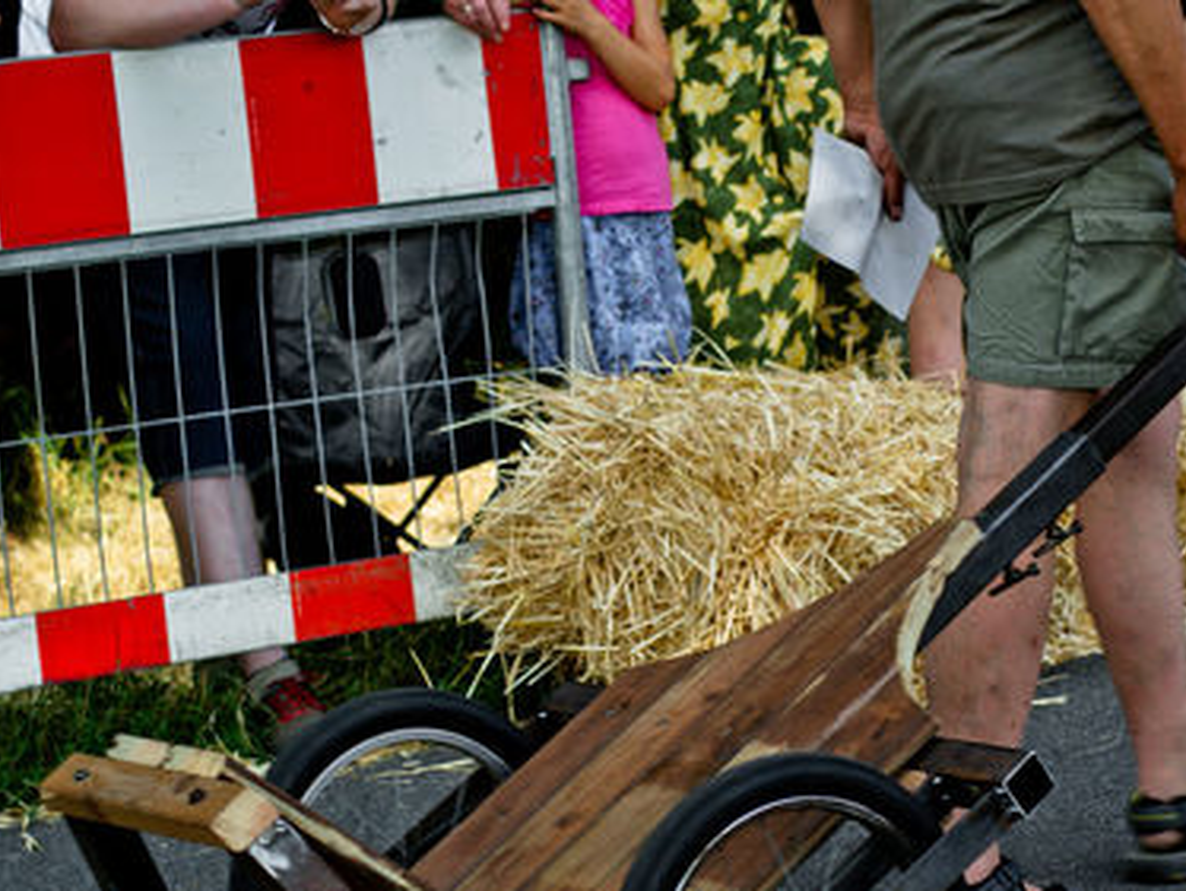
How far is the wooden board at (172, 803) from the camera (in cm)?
244.1
